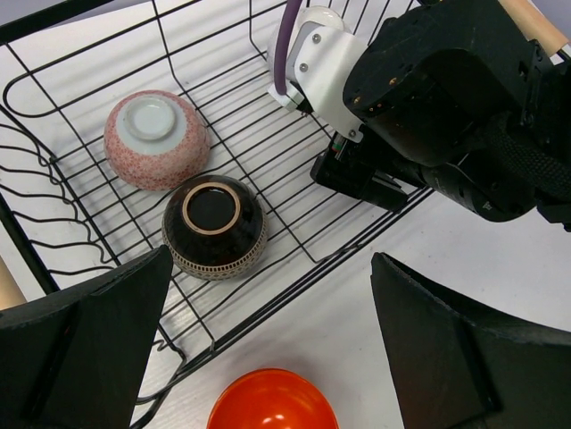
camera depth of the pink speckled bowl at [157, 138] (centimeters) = 35.0
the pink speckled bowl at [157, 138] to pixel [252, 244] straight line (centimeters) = 14.2
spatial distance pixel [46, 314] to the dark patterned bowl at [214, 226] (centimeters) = 24.5
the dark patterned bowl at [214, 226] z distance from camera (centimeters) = 32.2
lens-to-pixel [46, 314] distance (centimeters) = 7.7
